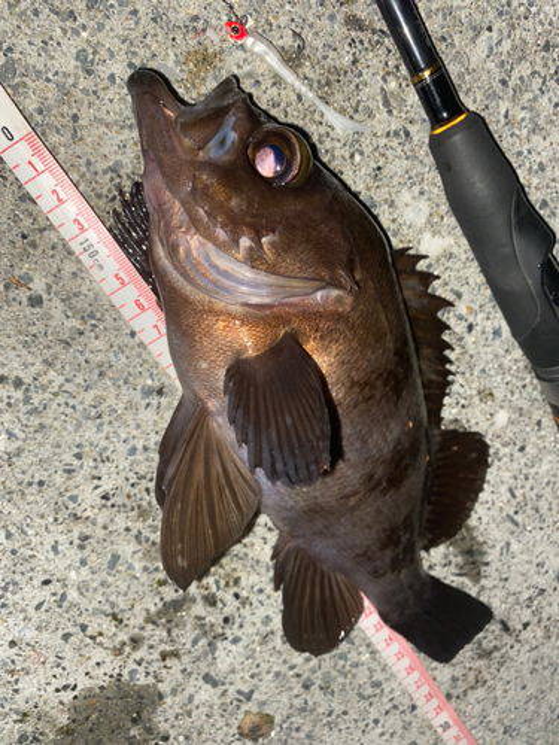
1. Looking at this photo, would you say the white soft plastic lure @ (289, 75) is nearer to the camera than the fish?
no
2. Is pixel (374, 531) at less than 500 millimetres from the camera?
yes
3. Quick one: depth of pixel (313, 560)?
245 millimetres
4. What distance separates the fish @ (295, 377) from pixel (313, 560)?
74 millimetres
5. What's the distance to pixel (11, 639) from the camera position?
251 millimetres
6. Tell me the distance from the camera to pixel (70, 526).
252 millimetres
